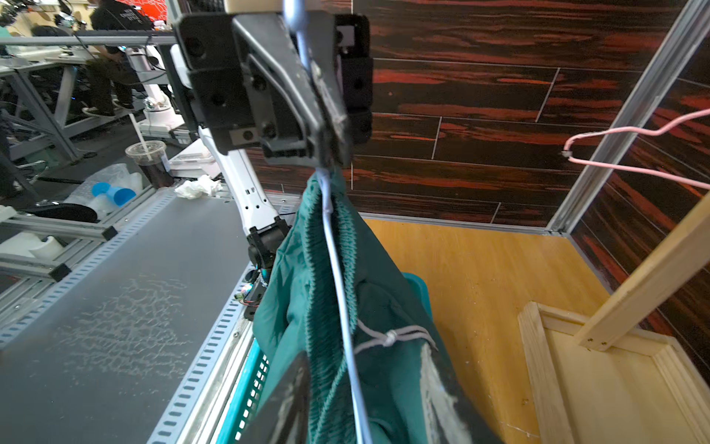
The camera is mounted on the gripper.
### Check: the crumpled tissue at x=197, y=187 nearer than 2000mm to camera? Write 1 for yes and 0 for no.
1

### In terms of depth, which comes first from the camera: the plastic cup at x=147, y=158 or the spot at x=121, y=348?
The spot at x=121, y=348

### What's the distance between the crumpled tissue at x=197, y=187 and the plastic cup at x=147, y=158?
Roughly 170mm

### the depth at the spot at x=264, y=261?
Roughly 461mm

### How do the spot at x=548, y=215 and the spot at x=181, y=389 compare, which is closer to the camera?
The spot at x=181, y=389

